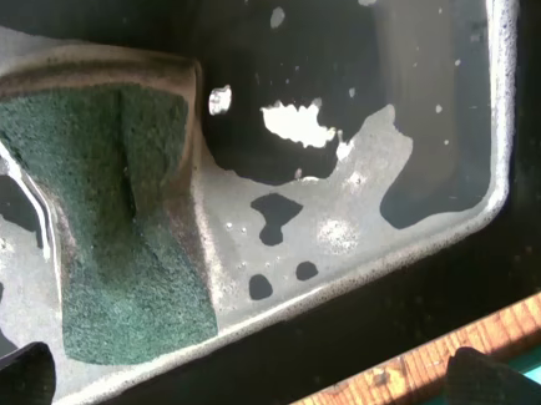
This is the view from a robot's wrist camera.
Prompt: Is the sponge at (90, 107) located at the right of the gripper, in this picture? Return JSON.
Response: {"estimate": false}

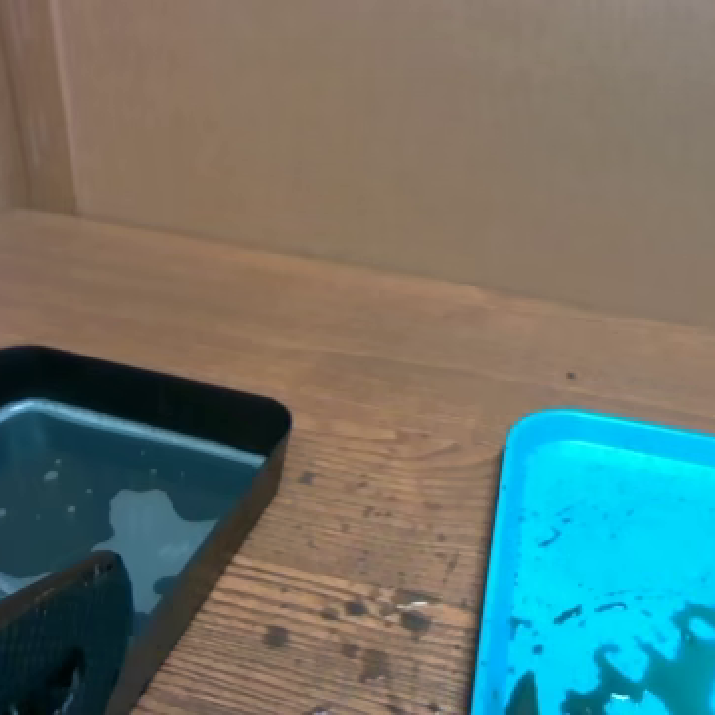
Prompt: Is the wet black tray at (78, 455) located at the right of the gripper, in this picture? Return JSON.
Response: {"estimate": false}

